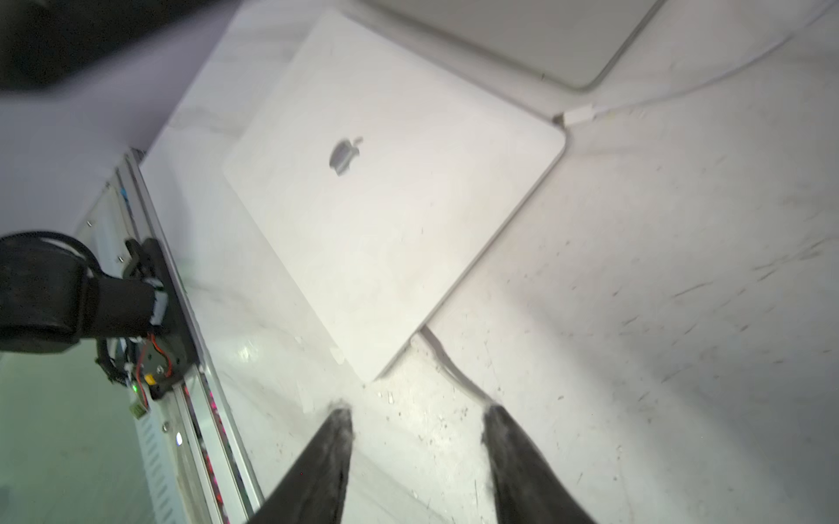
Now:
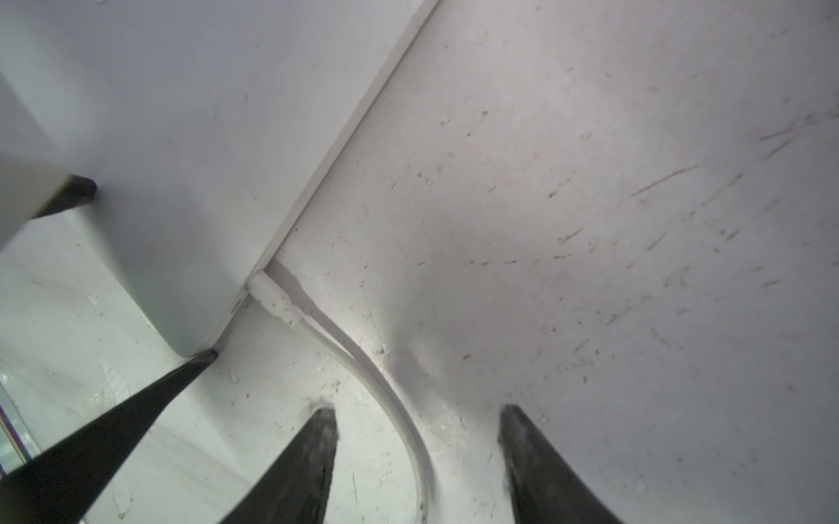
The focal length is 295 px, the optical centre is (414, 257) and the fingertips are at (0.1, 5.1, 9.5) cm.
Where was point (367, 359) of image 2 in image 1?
[486, 395]
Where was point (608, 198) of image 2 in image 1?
[654, 298]
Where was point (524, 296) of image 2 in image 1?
[600, 358]
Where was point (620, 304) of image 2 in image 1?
[670, 368]
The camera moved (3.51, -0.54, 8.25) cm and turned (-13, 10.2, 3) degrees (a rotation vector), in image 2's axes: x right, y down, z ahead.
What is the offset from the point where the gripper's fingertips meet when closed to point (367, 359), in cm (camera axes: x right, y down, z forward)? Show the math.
Match in image 1: (486, 395)
Lens distortion: small
Without the rotation = (486, 395) rotated by (13, -10.2, -3) degrees = (434, 315)
Shift in x = 434 − 367 = 67 px
Pixels from centre = 434 − 414 = 20 px
Depth = (focal length × move right − pixels from centre × move ahead) ÷ shift = (295 × 3.51 − 20 × 8.25) ÷ 67 = (1035.45 − 165) ÷ 67 = 870.45 ÷ 67 = 13.0 cm
Right of the camera ≈ -2.1 cm
Down from the camera ≈ 4.3 cm
From the fingertips = (right, down, depth) − fingertips = (-2.1, 4.3, 13.0) − (0.1, 5.1, 9.5) = (-2.2, -0.8, 3.5) cm
Is that point where the fingertips would close? no
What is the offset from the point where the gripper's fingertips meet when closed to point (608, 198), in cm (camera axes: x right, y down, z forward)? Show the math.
Match in image 1: (654, 298)
Lens distortion: small
Without the rotation = (654, 298) rotated by (13, -10.2, -3) degrees = (577, 220)
Shift in x = 577 − 608 = -31 px
Pixels from centre = 577 − 414 = 163 px
Depth = (focal length × move right − pixels from centre × move ahead) ÷ shift = (295 × 3.51 − 163 × 8.25) ÷ (-31) = (1035.45 − 1344.75) ÷ (-31) = -309.3 ÷ (-31) = 10.0 cm
Right of the camera = (x − centre x) × depth ÷ focal length = (608 − 414) × 10.0 ÷ 295 = 6.6 cm
Down from the camera = (y − centre y) × depth ÷ focal length = (198 − 257) × 10.0 ÷ 295 = -2.0 cm
From the fingertips = (right, down, depth) − fingertips = (6.6, -2.0, 10.0) − (0.1, 5.1, 9.5) = (6.5, -7.1, 0.5) cm
Is that point where the fingertips would close? no
